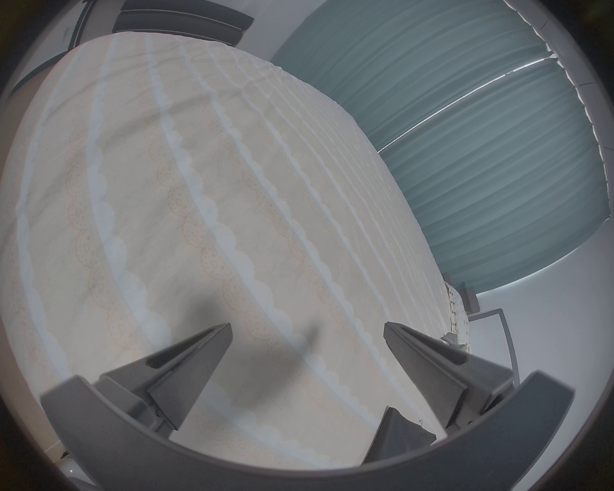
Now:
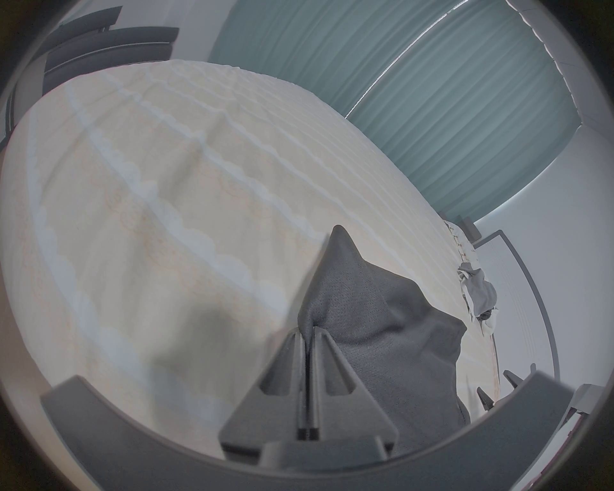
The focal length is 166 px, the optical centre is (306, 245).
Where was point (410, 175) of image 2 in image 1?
[425, 226]
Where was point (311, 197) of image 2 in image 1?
[245, 187]
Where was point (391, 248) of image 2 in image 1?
[339, 283]
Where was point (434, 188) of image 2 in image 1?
[446, 247]
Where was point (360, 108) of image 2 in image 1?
[395, 147]
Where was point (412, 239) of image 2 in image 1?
[386, 286]
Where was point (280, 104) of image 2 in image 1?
[297, 108]
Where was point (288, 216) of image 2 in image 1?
[195, 193]
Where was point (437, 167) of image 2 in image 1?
[455, 226]
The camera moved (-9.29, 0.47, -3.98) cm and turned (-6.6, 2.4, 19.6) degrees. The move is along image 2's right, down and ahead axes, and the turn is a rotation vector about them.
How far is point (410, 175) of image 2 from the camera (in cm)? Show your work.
Same point in image 1: (425, 226)
Lens distortion: too large to triangulate
Depth by eye ≈ 132.0 cm
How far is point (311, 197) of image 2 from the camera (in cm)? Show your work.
Same point in image 1: (245, 187)
Lens distortion: small
Corrected for the turn = (245, 187) rotated by (6.6, -2.4, -19.6) degrees = (214, 191)
Shift in x = 214 - 311 = -97 px
Pixels from centre = 214 - 306 = -92 px
Depth = (focal length × move right - pixels from centre × move ahead) / shift = (166 × (-9.29) - (-92) × (-3.98)) / (-97) = (-1542.14 - 366.16) / (-97) = -1908.3 / (-97) = 19.7 cm
